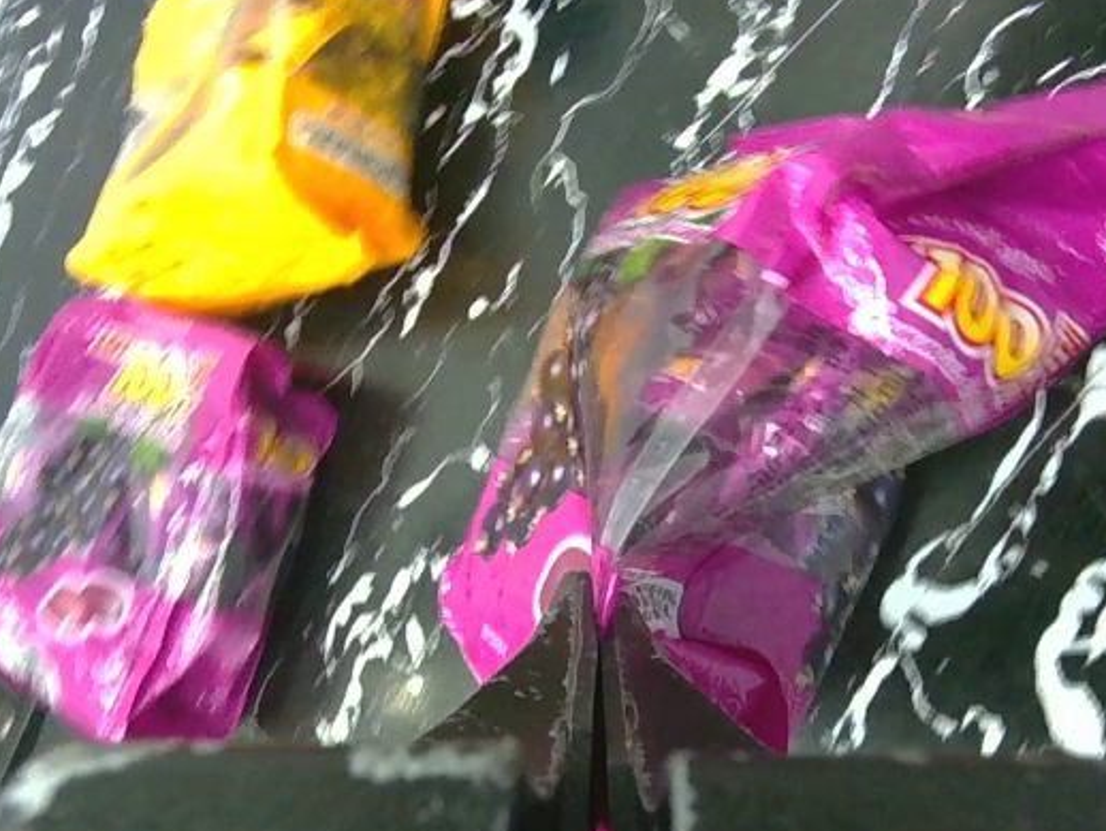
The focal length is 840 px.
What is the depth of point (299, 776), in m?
0.03
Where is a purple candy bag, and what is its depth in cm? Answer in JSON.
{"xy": [109, 571], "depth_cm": 31.1}
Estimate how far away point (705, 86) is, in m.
0.28
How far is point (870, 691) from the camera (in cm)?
23.2
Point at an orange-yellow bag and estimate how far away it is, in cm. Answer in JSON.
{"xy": [255, 189], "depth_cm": 27.3}
